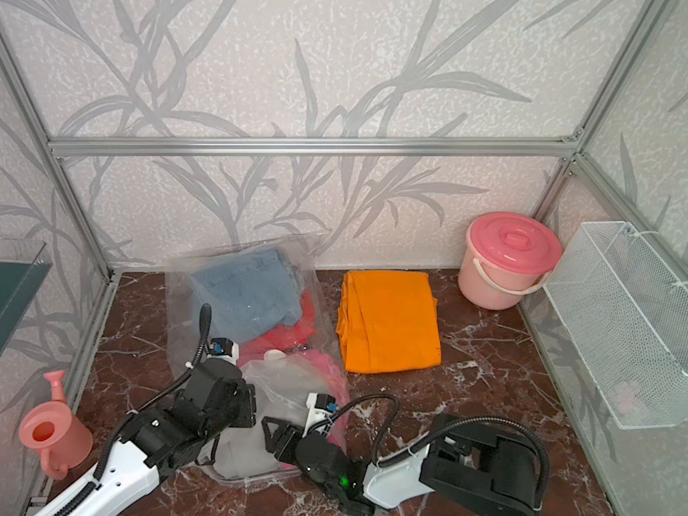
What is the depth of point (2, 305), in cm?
66.5
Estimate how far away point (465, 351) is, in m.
1.06
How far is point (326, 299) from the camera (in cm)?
115.3
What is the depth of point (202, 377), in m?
0.57
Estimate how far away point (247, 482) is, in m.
0.85
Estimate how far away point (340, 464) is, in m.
0.68
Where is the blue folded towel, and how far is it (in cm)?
(249, 293), 103.9 cm
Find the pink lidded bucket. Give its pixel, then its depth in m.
(508, 256), 1.000 m
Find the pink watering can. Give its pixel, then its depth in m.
(63, 437), 0.797 m
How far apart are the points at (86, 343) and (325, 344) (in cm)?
63.2
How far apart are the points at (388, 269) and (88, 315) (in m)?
0.87
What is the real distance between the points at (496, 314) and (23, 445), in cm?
113.0
